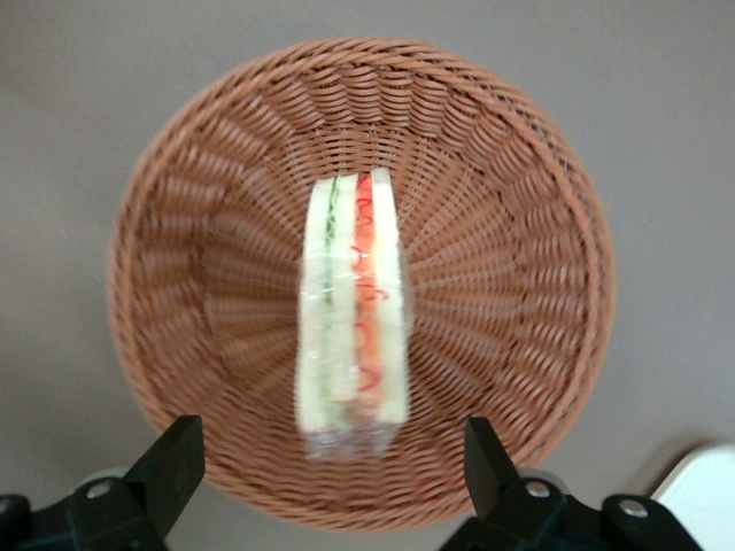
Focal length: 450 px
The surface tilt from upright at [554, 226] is 23°.
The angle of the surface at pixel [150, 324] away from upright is 29°.
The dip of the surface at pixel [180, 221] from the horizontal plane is 58°.
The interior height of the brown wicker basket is 4.6 cm.
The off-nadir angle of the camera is 9°.
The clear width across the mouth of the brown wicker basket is 27.4 cm.
